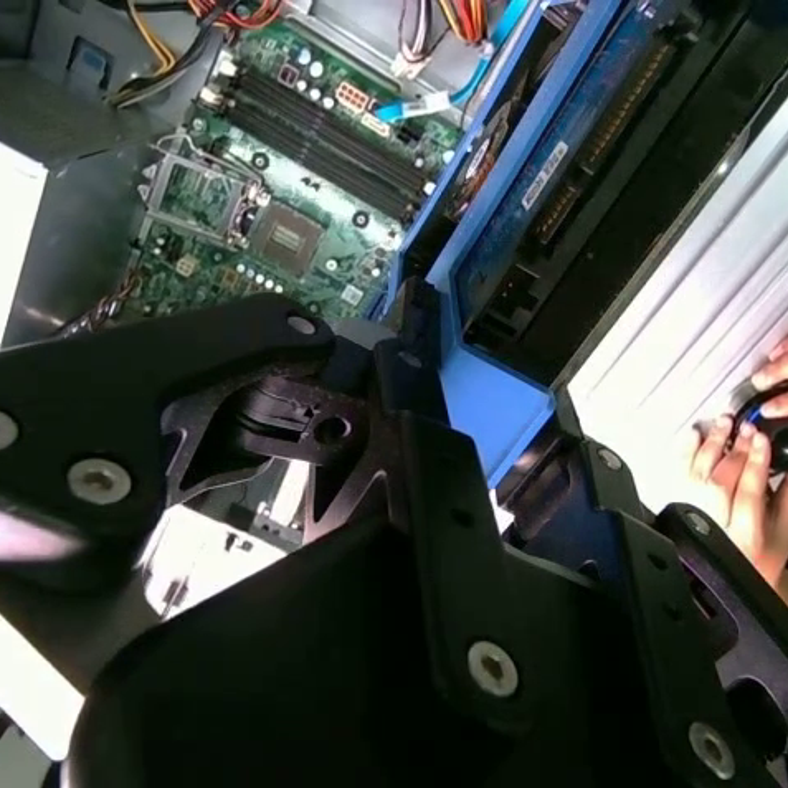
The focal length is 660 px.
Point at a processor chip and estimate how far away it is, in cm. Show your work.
Location: (286, 238)
Opposite edges: (258, 224), (314, 252)
Apparent span = √((314 − 258)² + (252 − 224)²) = 63 px
Real span ≈ 4.2 cm
Depth = focal length × real span ÷ apparent span = 660 × 4.2 ÷ 63 = 44.0 cm
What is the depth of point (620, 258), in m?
0.136
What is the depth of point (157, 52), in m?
0.360
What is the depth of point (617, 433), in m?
0.531
